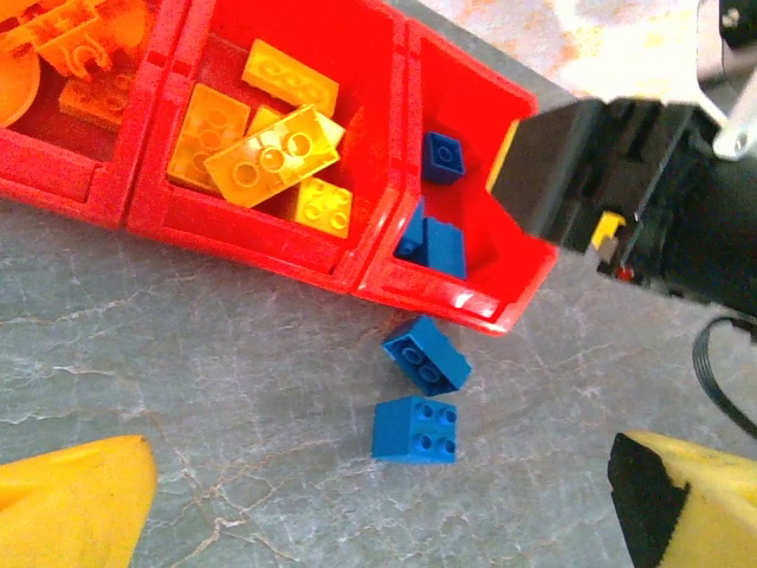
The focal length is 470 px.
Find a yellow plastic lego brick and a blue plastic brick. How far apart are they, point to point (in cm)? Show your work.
Yellow plastic lego brick: at (272, 71), depth ≈ 31.4 cm
Blue plastic brick: at (414, 426), depth ≈ 24.9 cm
Difference in the image plane ≈ 23.8 cm
Depth difference = 31.4 − 24.9 = 6.5 cm
Straight-line distance = √(difference in the image plane² + depth difference²) = √(23.8² + 6.5²) = 24.7 cm
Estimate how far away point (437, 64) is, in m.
0.321
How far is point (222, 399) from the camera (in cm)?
23.9
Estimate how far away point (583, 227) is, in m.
0.194
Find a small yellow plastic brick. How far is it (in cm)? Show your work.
Location: (324, 204)
Edge pixels: (297, 197), (349, 216)
Size in pixels = √((349 − 297)² + (216 − 197)²) = 55 px
Physical size ≈ 3.1 cm
Distance from the camera = focal length × physical size ÷ size in pixels = 470 × 3.1 ÷ 55 = 26.5 cm
